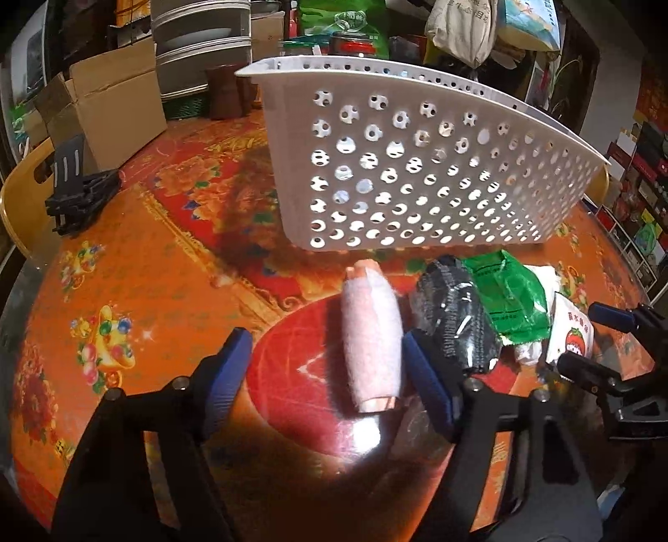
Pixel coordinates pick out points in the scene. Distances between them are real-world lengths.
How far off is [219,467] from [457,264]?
0.552 ft

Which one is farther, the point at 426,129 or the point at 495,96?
the point at 495,96

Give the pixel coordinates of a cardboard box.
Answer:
(109,104)

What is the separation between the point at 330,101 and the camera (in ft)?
0.300

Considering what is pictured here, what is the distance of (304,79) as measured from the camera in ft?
0.267

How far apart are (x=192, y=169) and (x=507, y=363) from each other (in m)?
0.372

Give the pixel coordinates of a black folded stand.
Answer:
(77, 196)

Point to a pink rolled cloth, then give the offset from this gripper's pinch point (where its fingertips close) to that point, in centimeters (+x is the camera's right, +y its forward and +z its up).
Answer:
(371, 342), offset (2.0, -2.1, 0.0)

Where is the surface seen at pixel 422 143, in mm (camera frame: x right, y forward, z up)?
(45, 107, 58)

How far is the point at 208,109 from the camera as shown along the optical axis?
44.3 cm

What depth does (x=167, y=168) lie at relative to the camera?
281 mm

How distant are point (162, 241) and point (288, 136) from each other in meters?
0.157

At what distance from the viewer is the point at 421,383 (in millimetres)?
88

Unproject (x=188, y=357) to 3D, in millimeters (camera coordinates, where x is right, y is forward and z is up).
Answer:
(-83, 130, -56)

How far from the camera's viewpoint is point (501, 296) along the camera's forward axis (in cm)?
14.0

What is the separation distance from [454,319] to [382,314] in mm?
35

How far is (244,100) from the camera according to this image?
396mm

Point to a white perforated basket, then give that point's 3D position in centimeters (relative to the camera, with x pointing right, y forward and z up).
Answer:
[418, 166], at (4.6, 11.9, 5.0)

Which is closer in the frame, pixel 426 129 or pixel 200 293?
pixel 426 129

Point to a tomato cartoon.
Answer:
(573, 334)

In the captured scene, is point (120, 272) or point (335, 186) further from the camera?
point (120, 272)

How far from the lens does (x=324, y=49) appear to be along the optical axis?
76.1cm

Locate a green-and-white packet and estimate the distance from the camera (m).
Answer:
(505,300), 0.137 m
